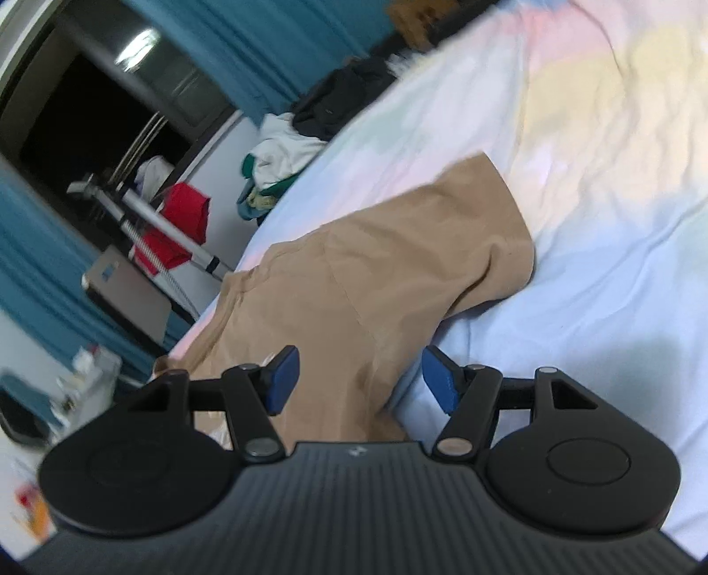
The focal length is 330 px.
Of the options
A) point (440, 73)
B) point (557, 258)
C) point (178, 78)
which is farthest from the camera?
point (178, 78)

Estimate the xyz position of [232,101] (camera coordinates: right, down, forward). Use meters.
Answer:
(-0.572, -0.782, 1.256)

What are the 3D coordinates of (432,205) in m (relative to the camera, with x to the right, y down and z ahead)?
(0.060, -0.057, 0.261)

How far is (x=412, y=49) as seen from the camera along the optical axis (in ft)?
4.203

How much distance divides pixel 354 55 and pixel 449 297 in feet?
5.107

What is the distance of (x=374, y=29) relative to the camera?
4.199ft

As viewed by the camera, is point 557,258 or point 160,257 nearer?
point 557,258

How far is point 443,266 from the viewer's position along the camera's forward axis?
22.1cm

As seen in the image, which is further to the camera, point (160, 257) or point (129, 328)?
point (160, 257)

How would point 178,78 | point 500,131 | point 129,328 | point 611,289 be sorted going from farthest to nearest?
point 178,78 → point 129,328 → point 500,131 → point 611,289

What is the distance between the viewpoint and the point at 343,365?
0.233 m

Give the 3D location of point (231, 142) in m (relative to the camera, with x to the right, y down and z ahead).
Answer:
(-0.604, -0.624, 1.379)

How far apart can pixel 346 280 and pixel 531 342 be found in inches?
6.54

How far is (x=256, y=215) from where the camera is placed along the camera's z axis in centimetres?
130.7

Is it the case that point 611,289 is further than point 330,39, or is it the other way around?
point 330,39

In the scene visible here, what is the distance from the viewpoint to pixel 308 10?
1165mm

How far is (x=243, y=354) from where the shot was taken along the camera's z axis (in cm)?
33.3

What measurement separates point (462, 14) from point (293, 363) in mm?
1073

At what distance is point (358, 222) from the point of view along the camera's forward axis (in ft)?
1.012

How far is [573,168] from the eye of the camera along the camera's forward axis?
0.200 m

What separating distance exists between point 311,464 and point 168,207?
1.277 m

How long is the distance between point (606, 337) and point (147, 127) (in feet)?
6.991

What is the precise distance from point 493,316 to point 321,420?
0.443ft
